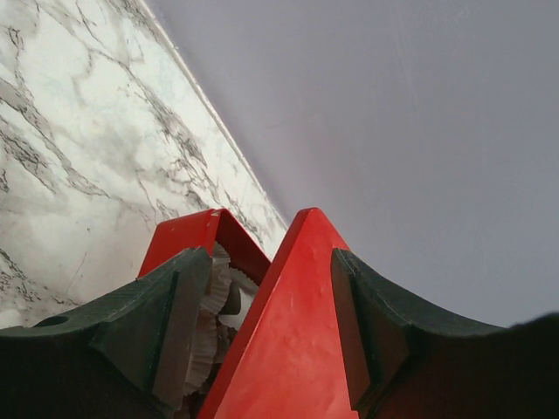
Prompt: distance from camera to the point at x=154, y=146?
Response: Approx. 31.8 cm

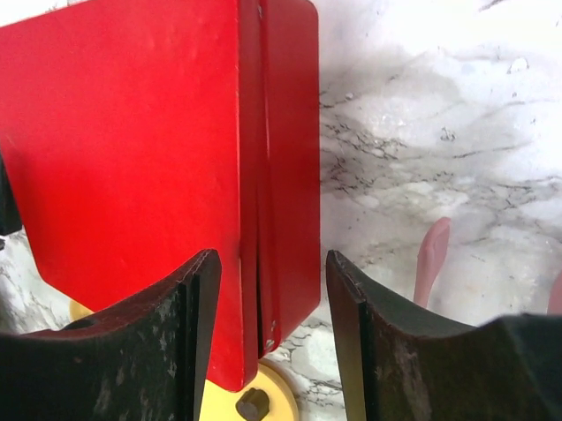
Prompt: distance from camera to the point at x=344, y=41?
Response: Approx. 19.0 cm

